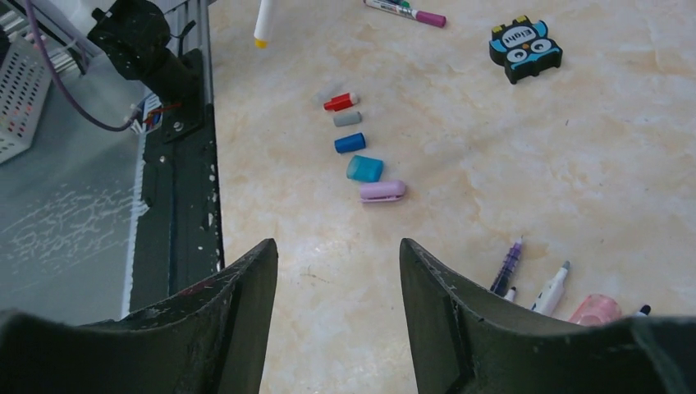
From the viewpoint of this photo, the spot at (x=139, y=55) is forty-five centimetres away.
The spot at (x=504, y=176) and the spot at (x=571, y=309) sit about twelve centimetres from each other.
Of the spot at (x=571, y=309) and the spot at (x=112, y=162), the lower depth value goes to the spot at (x=571, y=309).
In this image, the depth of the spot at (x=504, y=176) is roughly thirty-one centimetres.
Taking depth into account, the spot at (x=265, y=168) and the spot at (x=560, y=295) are thirty-two centimetres apart.
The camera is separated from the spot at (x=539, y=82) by thirty-four centimetres.
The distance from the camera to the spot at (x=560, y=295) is twenty-five centimetres.
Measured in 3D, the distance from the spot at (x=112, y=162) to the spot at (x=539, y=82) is fifty-eight centimetres.
